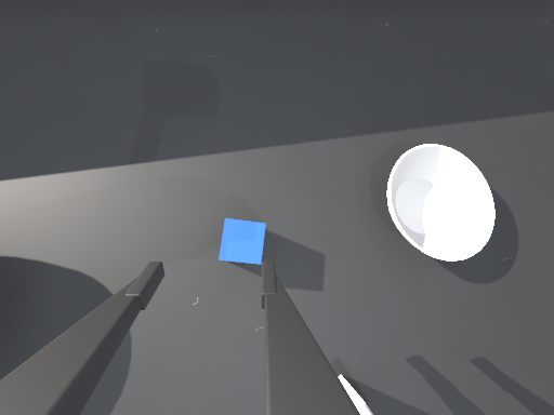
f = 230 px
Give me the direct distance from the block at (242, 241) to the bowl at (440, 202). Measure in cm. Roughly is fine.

24

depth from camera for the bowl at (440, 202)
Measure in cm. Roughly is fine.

28

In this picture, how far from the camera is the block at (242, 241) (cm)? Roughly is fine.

20

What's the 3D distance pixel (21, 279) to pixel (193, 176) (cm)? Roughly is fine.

17

